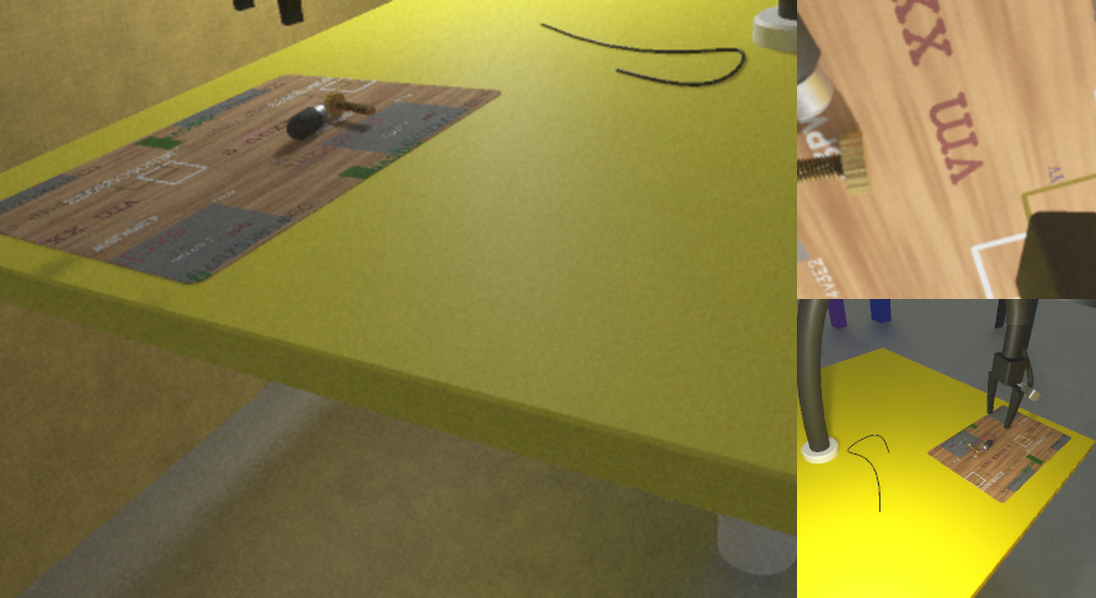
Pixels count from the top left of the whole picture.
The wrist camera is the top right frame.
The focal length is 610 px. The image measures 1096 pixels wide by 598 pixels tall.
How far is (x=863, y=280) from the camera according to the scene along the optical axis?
231mm

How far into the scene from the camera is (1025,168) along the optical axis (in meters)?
0.209

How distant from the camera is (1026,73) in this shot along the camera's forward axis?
0.613ft

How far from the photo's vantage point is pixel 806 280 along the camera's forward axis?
0.744ft

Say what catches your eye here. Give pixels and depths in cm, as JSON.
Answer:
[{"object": "bolt", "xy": [802, 171], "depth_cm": 18.2}]

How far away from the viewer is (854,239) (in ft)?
0.714
